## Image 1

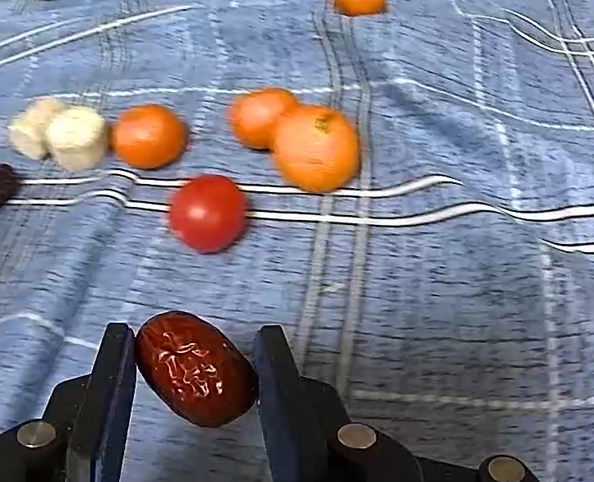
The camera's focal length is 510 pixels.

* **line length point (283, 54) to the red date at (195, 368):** 21 centimeters.
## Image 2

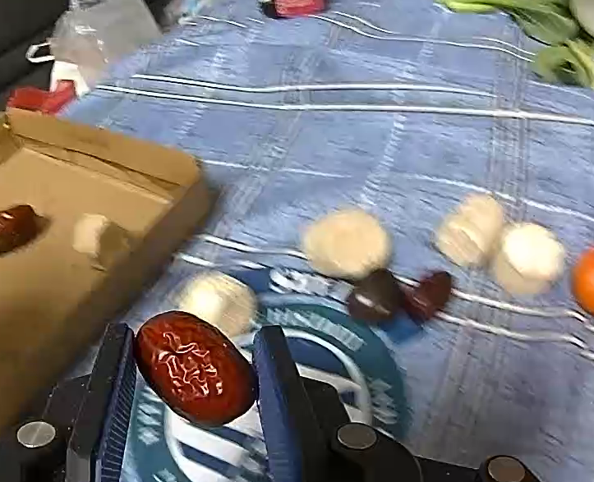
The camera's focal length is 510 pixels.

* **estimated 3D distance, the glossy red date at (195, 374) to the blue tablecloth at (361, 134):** 26 centimeters.
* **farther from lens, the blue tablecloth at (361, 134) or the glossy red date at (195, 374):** The blue tablecloth.
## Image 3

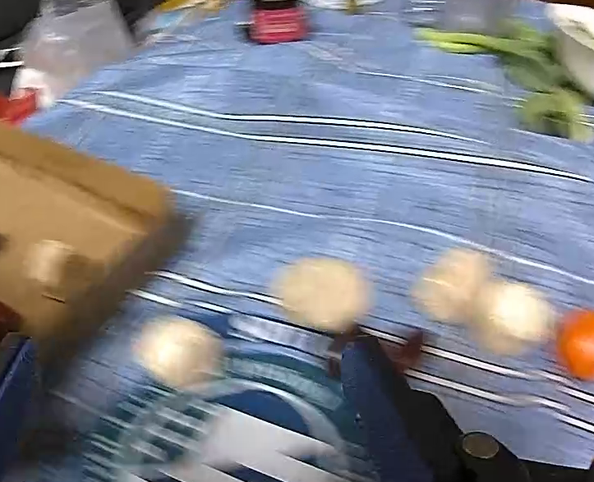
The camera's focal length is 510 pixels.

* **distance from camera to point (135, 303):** 25 centimeters.
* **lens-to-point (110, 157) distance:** 35 centimeters.
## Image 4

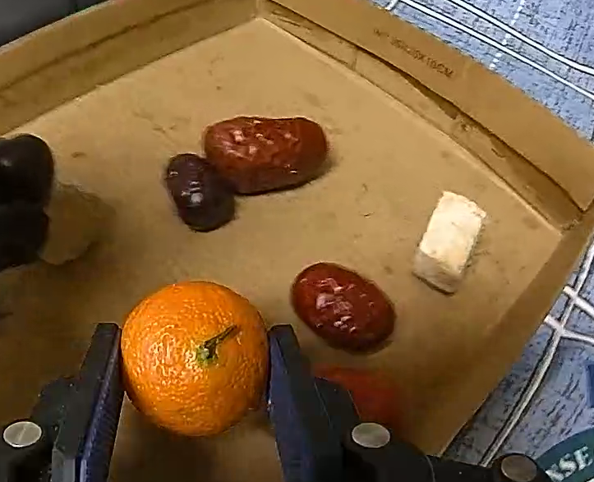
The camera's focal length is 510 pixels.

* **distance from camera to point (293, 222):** 18 centimeters.
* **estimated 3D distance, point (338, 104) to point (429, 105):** 4 centimeters.
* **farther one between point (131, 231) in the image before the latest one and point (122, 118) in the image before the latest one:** Point (122, 118) in the image before the latest one.
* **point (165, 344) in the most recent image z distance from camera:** 10 centimeters.
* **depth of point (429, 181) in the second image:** 29 centimeters.
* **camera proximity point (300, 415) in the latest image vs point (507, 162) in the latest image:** Point (300, 415) in the latest image.
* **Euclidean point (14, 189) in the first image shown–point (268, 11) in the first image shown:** 17 centimeters.
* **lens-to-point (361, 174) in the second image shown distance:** 30 centimeters.
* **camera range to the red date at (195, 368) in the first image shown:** 11 centimeters.
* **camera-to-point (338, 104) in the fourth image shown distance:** 22 centimeters.
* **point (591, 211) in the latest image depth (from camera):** 16 centimeters.
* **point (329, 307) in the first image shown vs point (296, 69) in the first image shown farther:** Point (296, 69) in the first image shown.
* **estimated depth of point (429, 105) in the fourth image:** 21 centimeters.
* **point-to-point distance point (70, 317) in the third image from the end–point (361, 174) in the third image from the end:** 18 centimeters.
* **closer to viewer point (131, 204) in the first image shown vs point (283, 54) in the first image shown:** Point (131, 204) in the first image shown.
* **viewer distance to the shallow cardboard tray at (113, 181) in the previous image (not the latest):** 28 centimeters.
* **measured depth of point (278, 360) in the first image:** 10 centimeters.
